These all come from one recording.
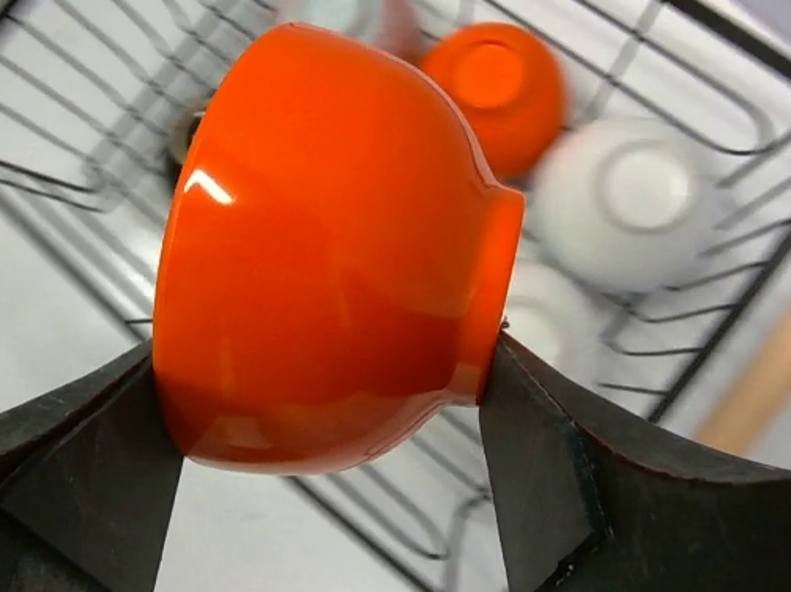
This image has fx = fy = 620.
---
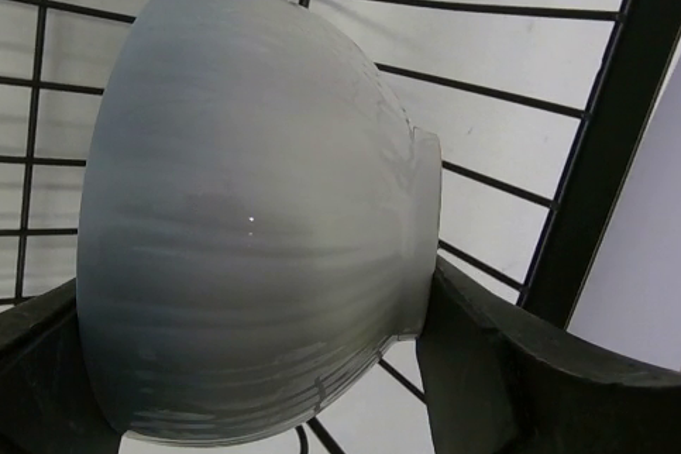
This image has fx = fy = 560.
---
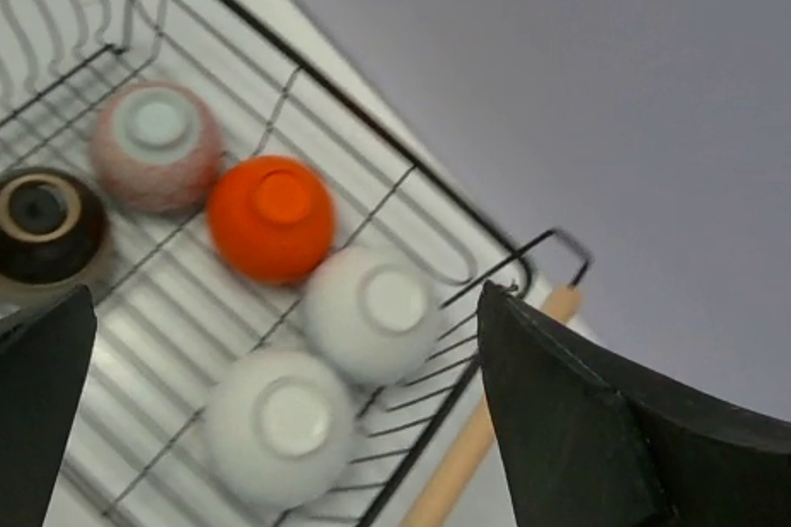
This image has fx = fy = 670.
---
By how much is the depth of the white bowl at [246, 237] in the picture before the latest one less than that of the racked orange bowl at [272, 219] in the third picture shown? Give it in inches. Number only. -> 16.8
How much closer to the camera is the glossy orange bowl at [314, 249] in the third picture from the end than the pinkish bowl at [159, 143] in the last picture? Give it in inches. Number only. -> 16.5
